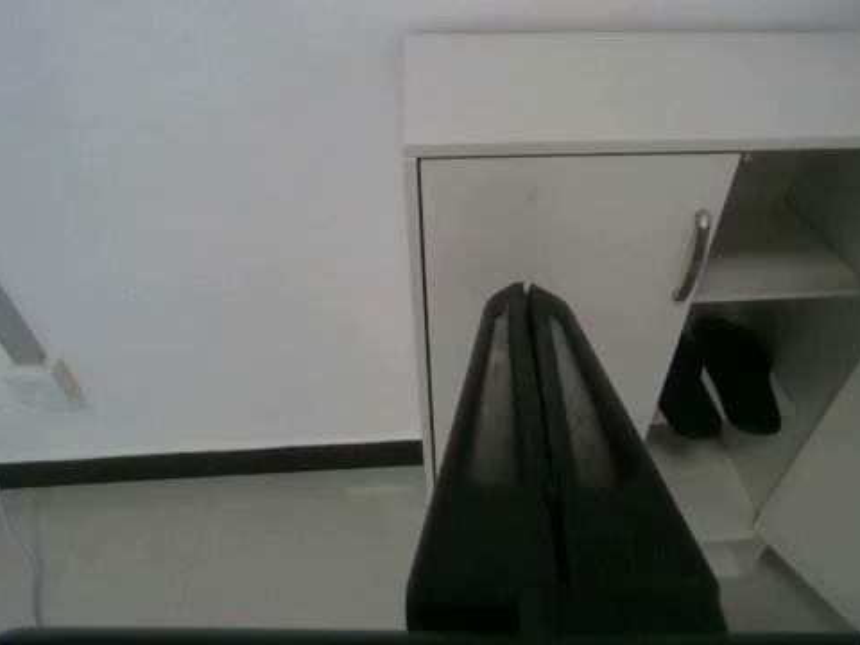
Question: If this photo were mirrored left-to-right, would the plugged wall socket then appear to the right of the handle?
Answer: yes

Question: Scanning the image column by column from right to left, which do you reach first, the plugged wall socket or the handle?
Answer: the handle

Question: Which side edge, left or right, would the black slipper leave the frame through if it took the shortest horizontal path out?
Answer: right

Question: Suppose the handle and the black slipper were aligned directly in front of the lens, one behind the other. Which would be hidden, the black slipper or the handle?
Answer: the black slipper

